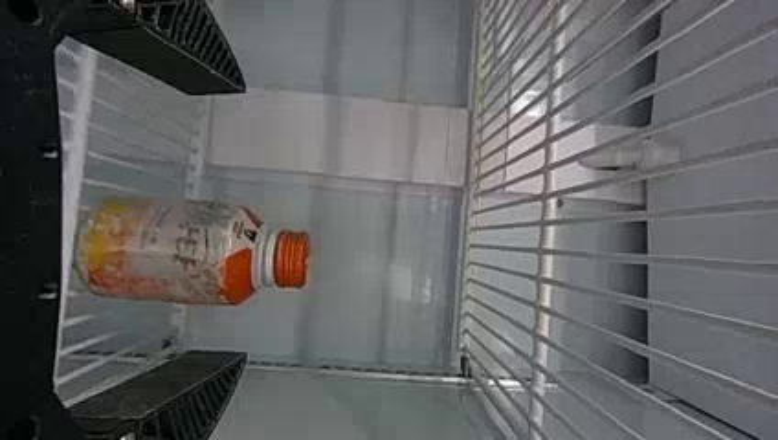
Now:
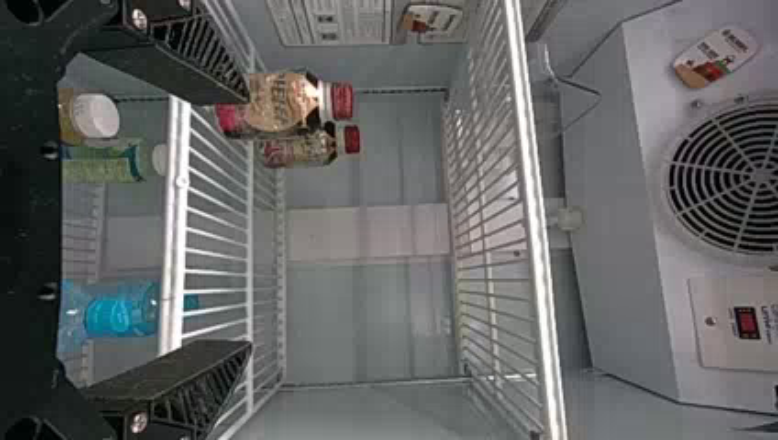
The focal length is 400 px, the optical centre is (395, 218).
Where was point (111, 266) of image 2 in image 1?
out of view
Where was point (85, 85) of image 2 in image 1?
out of view
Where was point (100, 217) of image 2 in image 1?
out of view
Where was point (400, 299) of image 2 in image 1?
[379, 246]
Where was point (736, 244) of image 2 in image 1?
out of view
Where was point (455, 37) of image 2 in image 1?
out of view
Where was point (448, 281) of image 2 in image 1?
[455, 227]
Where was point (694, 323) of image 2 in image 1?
out of view
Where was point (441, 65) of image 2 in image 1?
out of view
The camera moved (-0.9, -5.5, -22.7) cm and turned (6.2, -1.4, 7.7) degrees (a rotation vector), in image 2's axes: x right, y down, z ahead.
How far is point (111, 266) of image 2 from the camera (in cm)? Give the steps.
In image 1: out of view, so can't triangulate
Depth ≈ 59.2 cm
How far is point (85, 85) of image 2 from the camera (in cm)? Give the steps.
In image 1: out of view, so can't triangulate
Depth ≈ 60.1 cm
